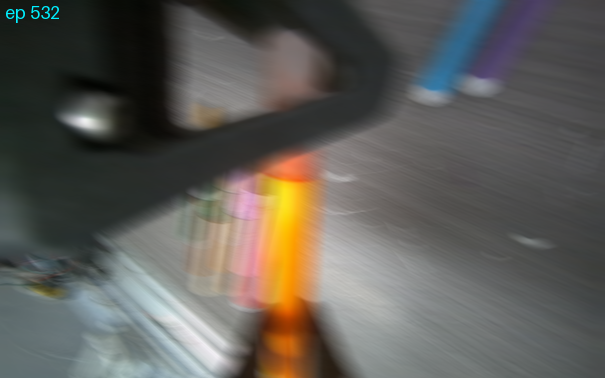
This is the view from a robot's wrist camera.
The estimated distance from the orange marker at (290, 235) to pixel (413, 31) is 7.1 inches.
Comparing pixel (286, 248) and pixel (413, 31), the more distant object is pixel (413, 31).
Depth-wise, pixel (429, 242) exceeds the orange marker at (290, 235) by 3.4 inches.
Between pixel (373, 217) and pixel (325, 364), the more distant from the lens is pixel (373, 217).
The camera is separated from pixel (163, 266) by 10.2 inches.
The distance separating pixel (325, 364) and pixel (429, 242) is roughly 5.5 inches.
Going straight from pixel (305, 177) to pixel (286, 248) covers 1.0 inches.
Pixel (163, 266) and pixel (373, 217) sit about 9.7 inches from each other.
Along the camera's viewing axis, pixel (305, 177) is 2.8 inches out.
